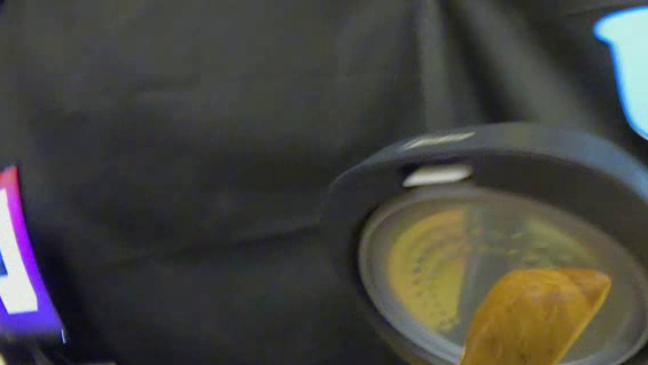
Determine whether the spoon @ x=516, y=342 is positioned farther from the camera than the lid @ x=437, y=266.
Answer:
nope
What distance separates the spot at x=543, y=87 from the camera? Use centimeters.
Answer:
63.5 cm
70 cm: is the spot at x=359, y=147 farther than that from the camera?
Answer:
yep
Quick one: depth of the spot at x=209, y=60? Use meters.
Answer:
1.028 m
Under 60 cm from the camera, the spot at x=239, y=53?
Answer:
nope
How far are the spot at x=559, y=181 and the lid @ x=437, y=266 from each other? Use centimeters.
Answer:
13.2 cm
